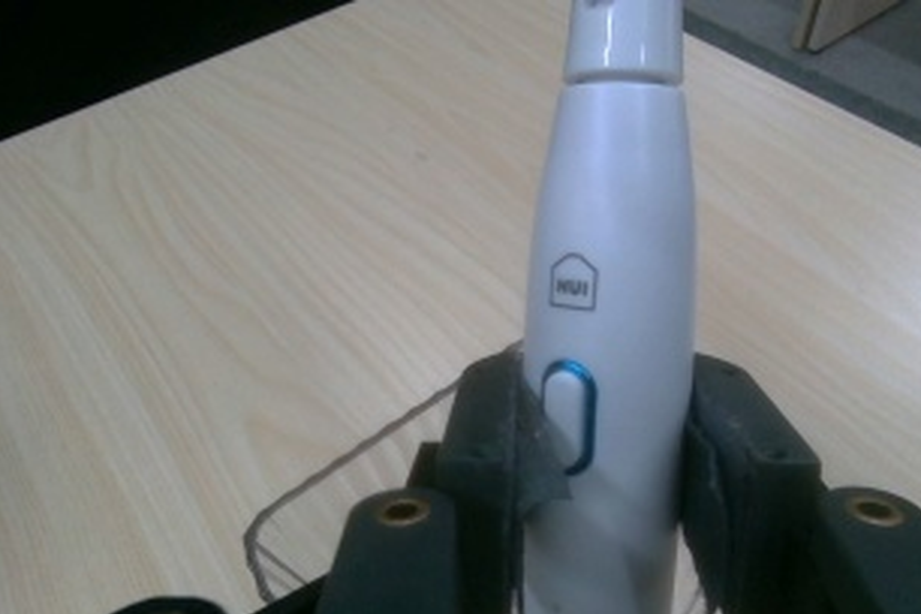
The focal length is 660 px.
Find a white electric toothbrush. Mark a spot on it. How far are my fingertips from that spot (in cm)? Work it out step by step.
Where the fingertips would meet: at (589, 399), depth: about 11.2 cm
White electric toothbrush: at (606, 353), depth: about 8.6 cm
Forward = object depth - fingertip depth = 8.6 - 11.2 = -2.6 cm
Right of the fingertips: about 0.0 cm
Down from the fingertips: about -0.7 cm
Total distance = sqrt(forward^2 + right^2 + down^2) = sqrt((-2.6)^2 + 0.0^2 + (-0.7)^2) = 2.7 cm
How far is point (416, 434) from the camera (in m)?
0.258
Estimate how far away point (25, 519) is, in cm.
24.4
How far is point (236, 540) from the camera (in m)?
0.236
